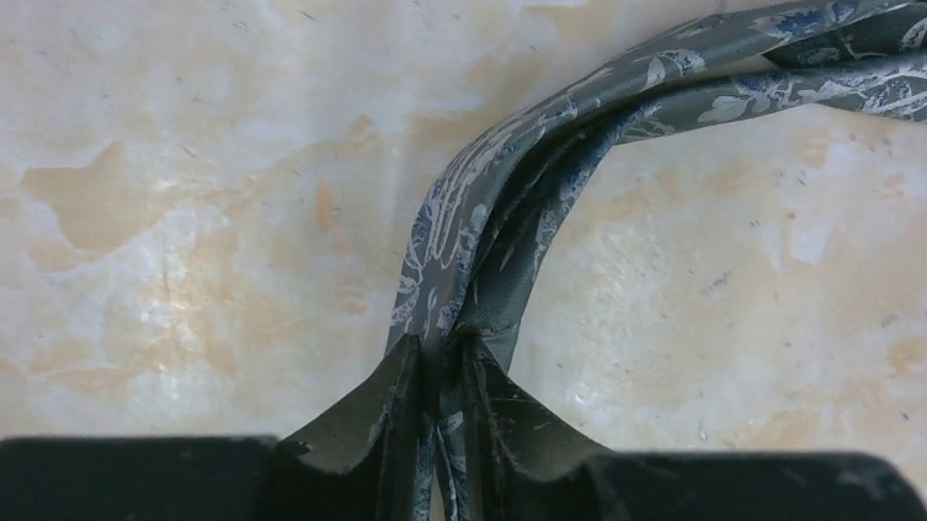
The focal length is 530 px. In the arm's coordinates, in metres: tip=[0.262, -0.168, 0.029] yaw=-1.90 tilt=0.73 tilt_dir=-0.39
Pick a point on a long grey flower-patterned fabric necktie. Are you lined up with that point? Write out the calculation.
Long grey flower-patterned fabric necktie: at (854, 44)
Spot straight below the gripper: (438, 348)
Error right in the image ~ 0.120 m
Error up in the image ~ 0.085 m
Image right, in the arm's axes = (cos(yaw), sin(yaw)) = (cos(-1.90), sin(-1.90)) = (-0.323, -0.946)
Image up, in the arm's axes = (-sin(yaw), cos(yaw)) = (0.946, -0.323)
Move = error right * image right + error up * image up = 0.120 * (-0.323, -0.946) + 0.085 * (0.946, -0.323) = (0.042, -0.141) m
Goal = tip + move = (0.262, -0.168) + (0.042, -0.141) = (0.304, -0.309) m
Distance to move = sqrt(0.042**2 + (-0.141)**2) = 0.147 m
Lined up (within 0.02 m)? 0.147 >= 0.02, so no
